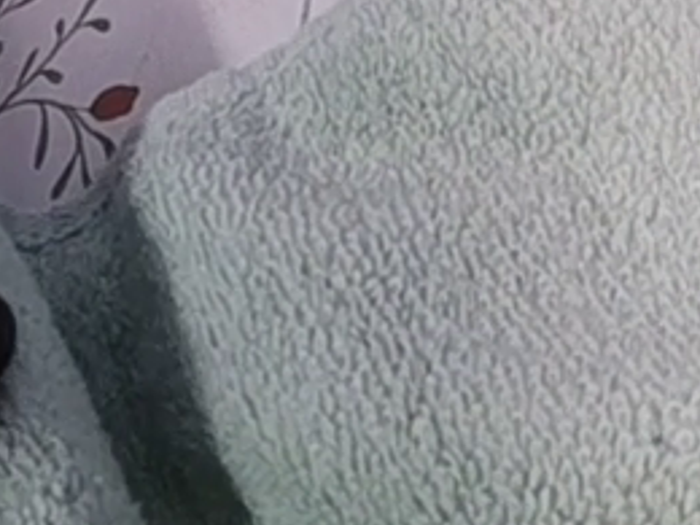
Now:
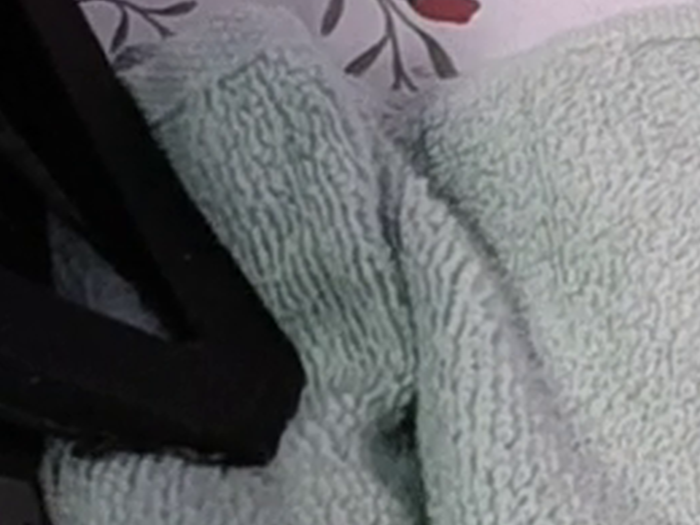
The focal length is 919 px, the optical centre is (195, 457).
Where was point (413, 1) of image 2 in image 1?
[93, 109]
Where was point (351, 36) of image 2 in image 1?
[53, 162]
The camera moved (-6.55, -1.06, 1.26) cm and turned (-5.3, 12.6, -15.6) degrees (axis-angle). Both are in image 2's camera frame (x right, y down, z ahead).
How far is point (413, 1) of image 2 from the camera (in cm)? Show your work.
In image 1: (93, 109)
Lens distortion: too large to triangulate
Estimated depth ≈ 13.0 cm
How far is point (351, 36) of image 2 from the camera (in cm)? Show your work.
In image 1: (53, 162)
Lens distortion: too large to triangulate
Estimated depth ≈ 13.2 cm
